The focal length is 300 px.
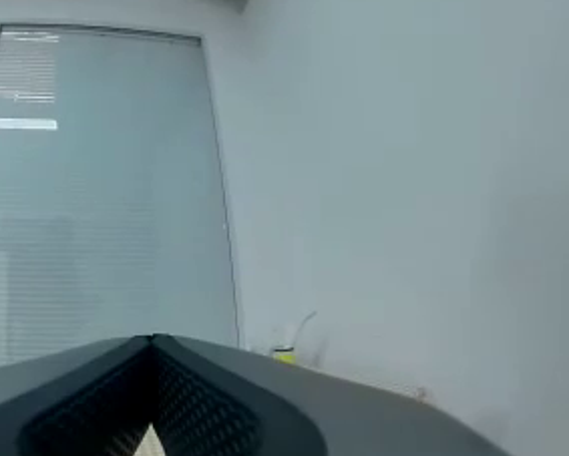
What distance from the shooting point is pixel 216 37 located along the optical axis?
1.407 meters

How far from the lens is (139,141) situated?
109.4 centimetres

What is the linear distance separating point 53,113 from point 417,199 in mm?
1317

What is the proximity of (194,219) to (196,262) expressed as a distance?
169 mm

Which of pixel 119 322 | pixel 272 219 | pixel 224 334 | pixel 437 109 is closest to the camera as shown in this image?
pixel 437 109

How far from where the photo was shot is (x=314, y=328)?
4.145 feet

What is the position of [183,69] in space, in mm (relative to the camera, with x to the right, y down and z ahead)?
(-439, -767, 1279)

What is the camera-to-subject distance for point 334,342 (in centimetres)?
117.1

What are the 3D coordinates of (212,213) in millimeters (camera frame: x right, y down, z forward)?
(-288, -55, 1219)

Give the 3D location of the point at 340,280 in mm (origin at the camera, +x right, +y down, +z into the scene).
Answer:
(203, 185, 1147)

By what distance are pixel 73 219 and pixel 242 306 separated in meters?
0.728

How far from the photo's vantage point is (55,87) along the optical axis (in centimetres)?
91.3

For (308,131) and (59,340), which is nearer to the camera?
(59,340)

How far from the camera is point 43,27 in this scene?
2.951 ft

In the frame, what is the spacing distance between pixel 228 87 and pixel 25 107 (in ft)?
3.109

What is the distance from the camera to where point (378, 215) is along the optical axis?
100.2 cm

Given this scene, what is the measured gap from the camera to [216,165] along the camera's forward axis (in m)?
1.270

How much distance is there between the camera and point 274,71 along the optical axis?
137.8 centimetres

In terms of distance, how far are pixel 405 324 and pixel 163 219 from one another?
88.7cm

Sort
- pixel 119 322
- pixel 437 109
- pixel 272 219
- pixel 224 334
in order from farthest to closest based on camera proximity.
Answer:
pixel 272 219 → pixel 224 334 → pixel 119 322 → pixel 437 109

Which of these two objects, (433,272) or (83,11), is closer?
(433,272)

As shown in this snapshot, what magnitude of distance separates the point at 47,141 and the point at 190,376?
1217 millimetres

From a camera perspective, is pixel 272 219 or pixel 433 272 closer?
pixel 433 272
